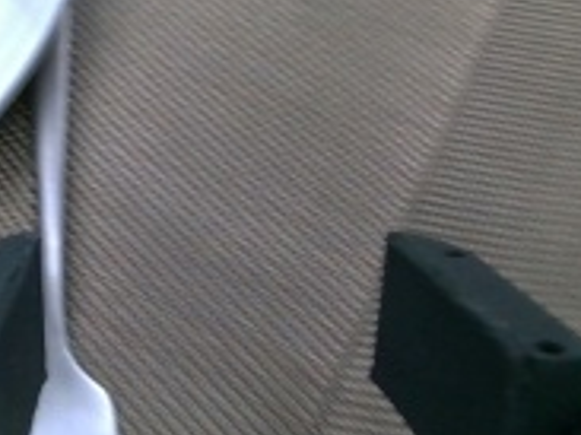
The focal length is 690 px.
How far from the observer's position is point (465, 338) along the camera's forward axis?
0.084 meters

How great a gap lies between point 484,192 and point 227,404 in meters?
0.077

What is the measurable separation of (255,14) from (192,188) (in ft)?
0.168

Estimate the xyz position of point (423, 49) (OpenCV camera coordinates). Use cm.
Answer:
(3.1, -4.1, 18.1)

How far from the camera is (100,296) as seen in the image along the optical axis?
5.48 inches

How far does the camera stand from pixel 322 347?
0.145 meters

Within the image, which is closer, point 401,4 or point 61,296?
point 61,296

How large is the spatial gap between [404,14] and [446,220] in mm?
56

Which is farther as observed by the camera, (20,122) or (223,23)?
(223,23)

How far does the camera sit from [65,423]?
0.413 feet

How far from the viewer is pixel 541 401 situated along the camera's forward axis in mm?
76

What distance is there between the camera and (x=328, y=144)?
0.541 ft

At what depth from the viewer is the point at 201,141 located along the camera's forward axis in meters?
0.159

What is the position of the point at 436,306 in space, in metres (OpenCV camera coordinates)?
(0.017, 0.011, 0.090)

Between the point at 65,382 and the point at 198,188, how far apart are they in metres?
0.052

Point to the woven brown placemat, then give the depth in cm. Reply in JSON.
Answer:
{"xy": [369, 84], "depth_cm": 17.4}

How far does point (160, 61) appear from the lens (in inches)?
6.50

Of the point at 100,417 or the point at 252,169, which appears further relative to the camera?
the point at 252,169
